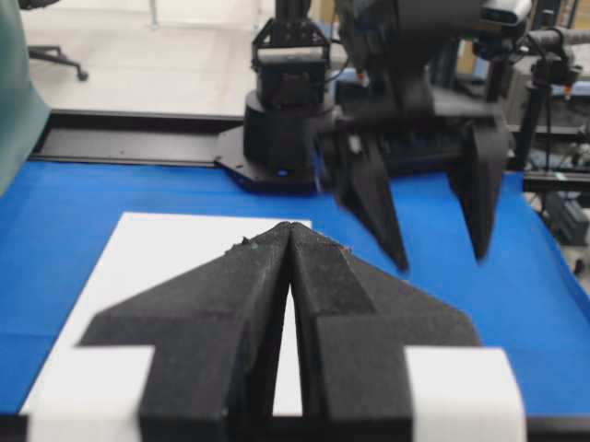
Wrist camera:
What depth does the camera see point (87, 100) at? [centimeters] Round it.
294 centimeters
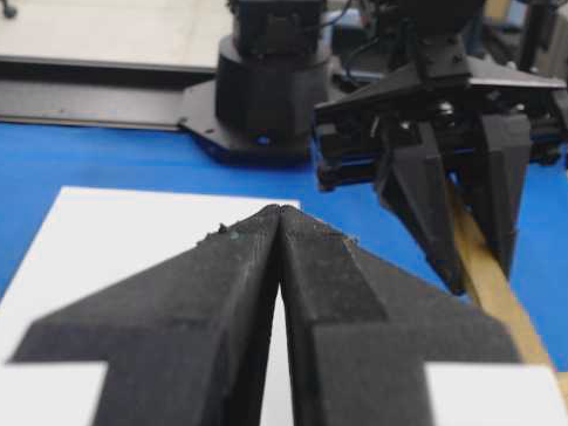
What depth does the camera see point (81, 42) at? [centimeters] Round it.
295 centimeters
